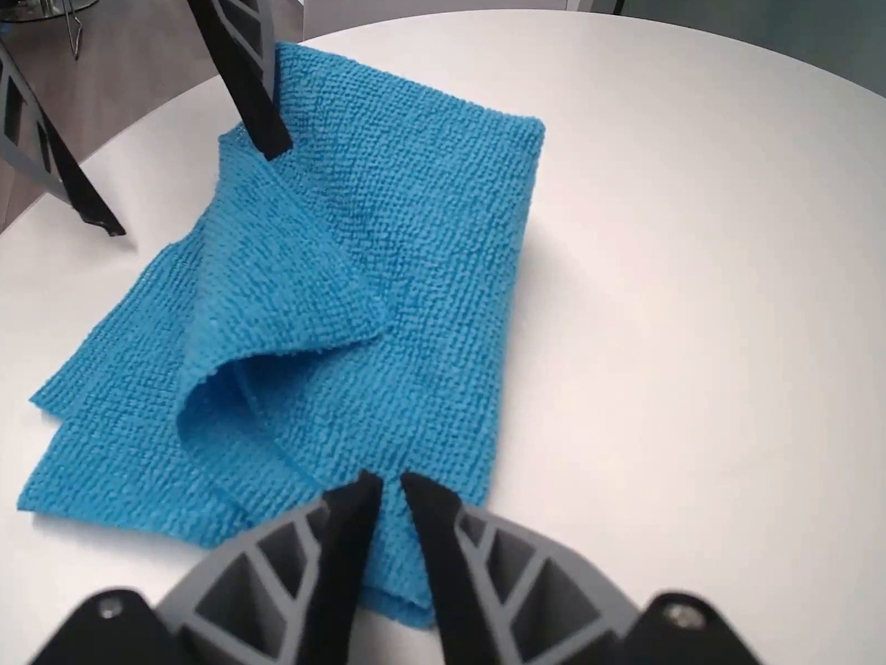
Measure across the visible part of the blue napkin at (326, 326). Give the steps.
Real size ≈ 11.0 cm
Opposite edges: (142, 271), (503, 379)
Size in the image = sqrt((503 - 142)^2 + (379 - 271)^2) = 377 px
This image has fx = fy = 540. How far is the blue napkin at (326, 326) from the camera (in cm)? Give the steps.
Depth = focal length * real size / size in the image = 540 * 11.0 / 377 = 15.8 cm
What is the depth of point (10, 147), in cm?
14.3
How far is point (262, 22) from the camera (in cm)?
17.1
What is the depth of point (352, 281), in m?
0.146
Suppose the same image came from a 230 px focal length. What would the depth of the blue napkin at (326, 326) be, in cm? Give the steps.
Depth = focal length * real size / size in the image = 230 * 11.0 / 377 = 6.7 cm
